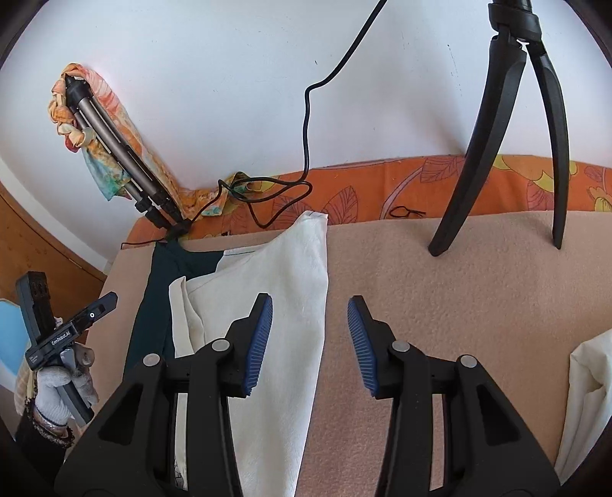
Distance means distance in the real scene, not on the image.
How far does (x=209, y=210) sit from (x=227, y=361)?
0.285 meters

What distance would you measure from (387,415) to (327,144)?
0.884 ft

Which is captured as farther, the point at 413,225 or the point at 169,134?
the point at 169,134

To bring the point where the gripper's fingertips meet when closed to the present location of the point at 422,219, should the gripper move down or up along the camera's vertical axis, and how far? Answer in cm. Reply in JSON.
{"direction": "up", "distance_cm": 5.6}

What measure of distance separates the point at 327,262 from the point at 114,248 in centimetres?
112.2

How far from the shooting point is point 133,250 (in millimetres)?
413

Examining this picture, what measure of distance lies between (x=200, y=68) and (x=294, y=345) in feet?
0.945

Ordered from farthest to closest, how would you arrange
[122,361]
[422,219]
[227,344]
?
[122,361] > [422,219] > [227,344]

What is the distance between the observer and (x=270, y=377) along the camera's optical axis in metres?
0.160

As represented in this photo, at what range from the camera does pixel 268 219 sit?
0.269 m

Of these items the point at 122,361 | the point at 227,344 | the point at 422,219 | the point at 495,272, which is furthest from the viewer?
the point at 122,361

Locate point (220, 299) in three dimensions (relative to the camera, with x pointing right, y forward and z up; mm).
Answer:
(-88, 223, -59)

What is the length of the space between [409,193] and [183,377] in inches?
9.14

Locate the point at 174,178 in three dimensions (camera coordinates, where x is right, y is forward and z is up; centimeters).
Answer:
(-22.5, 34.7, 10.7)

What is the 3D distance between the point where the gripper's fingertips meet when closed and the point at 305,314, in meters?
0.053

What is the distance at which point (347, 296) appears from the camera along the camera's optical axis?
0.180 metres

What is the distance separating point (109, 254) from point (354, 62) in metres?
1.465

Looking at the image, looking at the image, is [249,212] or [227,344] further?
[249,212]

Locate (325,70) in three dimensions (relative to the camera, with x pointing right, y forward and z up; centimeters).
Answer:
(1.7, 18.2, 16.2)

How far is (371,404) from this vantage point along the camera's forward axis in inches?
4.98

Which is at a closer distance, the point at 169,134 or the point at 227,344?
the point at 227,344

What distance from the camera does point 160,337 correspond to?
22.5 centimetres

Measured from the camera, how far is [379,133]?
231 mm

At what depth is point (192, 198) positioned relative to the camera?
35.5 cm

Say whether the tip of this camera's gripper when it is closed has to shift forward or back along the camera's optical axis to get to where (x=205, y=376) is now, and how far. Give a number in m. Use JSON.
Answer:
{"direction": "back", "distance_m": 0.070}

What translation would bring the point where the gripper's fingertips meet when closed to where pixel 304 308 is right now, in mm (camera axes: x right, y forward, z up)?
(-4, 52, -16)

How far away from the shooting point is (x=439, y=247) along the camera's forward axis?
16.5cm
